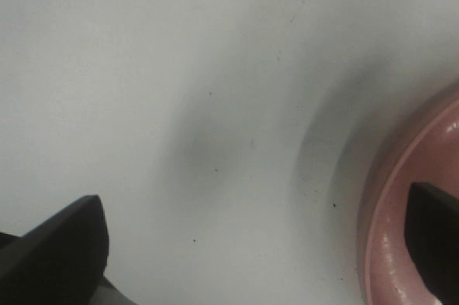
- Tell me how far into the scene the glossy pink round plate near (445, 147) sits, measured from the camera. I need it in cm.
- Estimated at 22.8 cm.
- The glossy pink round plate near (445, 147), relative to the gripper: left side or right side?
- Hmm, right.
